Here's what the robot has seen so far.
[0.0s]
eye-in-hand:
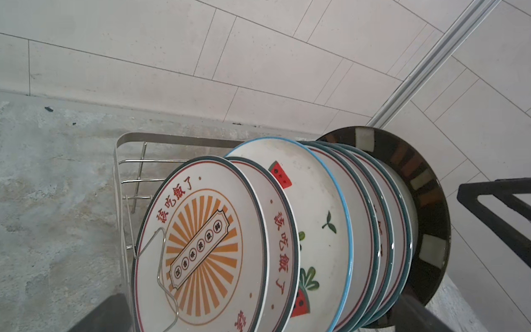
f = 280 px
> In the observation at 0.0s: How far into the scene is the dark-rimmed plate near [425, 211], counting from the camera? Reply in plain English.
The camera sees the dark-rimmed plate near [425, 211] at a depth of 30.0 cm.
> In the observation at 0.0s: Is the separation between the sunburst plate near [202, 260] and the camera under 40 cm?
Yes
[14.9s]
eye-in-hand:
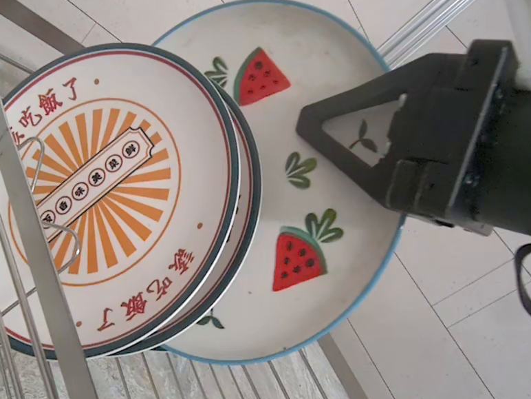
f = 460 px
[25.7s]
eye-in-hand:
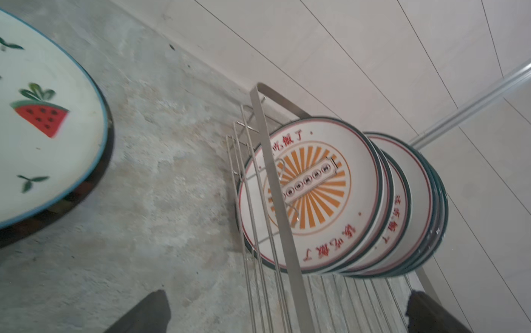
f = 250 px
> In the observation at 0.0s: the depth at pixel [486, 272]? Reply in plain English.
The camera sees pixel [486, 272] at a depth of 63.5 cm.
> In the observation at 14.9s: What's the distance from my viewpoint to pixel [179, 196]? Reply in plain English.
The camera is separated from pixel [179, 196] by 25.3 cm.
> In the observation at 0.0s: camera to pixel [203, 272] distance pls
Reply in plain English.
The depth of pixel [203, 272] is 26.1 cm.
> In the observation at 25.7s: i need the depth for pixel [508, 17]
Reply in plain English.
The estimated depth of pixel [508, 17] from the camera is 54.0 cm.
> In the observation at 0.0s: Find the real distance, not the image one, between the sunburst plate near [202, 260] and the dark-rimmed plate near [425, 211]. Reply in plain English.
The 3D distance between the sunburst plate near [202, 260] and the dark-rimmed plate near [425, 211] comes to 23.2 cm.
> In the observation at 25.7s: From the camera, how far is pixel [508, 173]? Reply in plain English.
The picture puts pixel [508, 173] at a depth of 63.7 cm.
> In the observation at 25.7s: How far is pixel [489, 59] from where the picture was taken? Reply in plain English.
The distance from the camera to pixel [489, 59] is 62.6 cm.
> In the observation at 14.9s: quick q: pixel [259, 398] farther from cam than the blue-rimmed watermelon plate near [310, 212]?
Yes
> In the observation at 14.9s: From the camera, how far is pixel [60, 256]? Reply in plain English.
The picture puts pixel [60, 256] at a depth of 24.6 cm.
